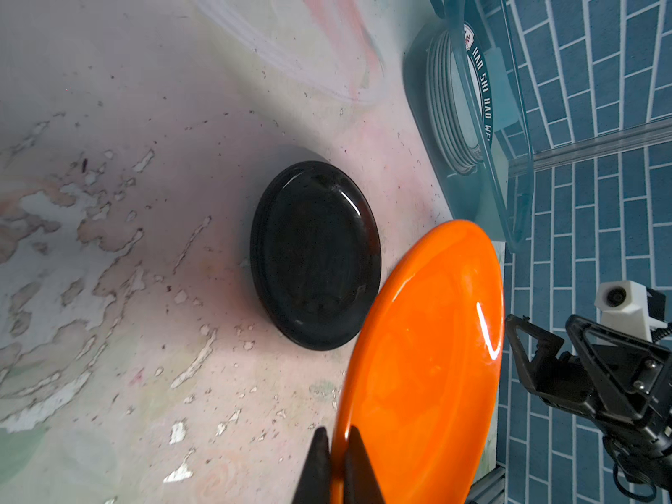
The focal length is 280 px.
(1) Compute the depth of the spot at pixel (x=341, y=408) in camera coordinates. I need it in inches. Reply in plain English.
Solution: The camera sees the spot at pixel (x=341, y=408) at a depth of 3.1 inches.
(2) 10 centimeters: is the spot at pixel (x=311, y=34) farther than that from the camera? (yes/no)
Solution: Yes.
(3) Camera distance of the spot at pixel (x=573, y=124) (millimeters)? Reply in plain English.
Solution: Relative to the camera, the spot at pixel (x=573, y=124) sits at a depth of 679 millimeters.
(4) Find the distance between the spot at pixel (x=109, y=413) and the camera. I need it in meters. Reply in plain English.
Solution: The distance between the lens and the spot at pixel (x=109, y=413) is 0.145 meters.
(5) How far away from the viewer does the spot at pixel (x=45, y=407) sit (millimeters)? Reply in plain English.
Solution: The depth of the spot at pixel (x=45, y=407) is 129 millimeters.
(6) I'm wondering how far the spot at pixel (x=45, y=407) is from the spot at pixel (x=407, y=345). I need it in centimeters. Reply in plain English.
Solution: The distance separating the spot at pixel (x=407, y=345) and the spot at pixel (x=45, y=407) is roughly 17.3 centimeters.
